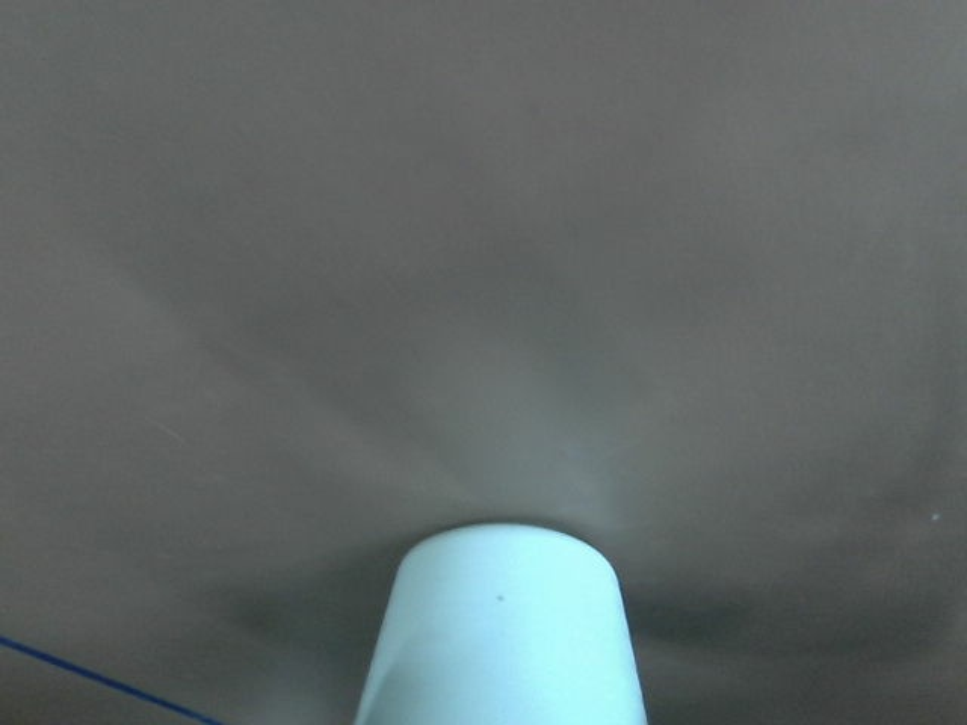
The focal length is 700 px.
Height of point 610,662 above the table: 3.1 centimetres.
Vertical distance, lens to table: 8.2 centimetres.
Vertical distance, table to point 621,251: 0.0 centimetres.
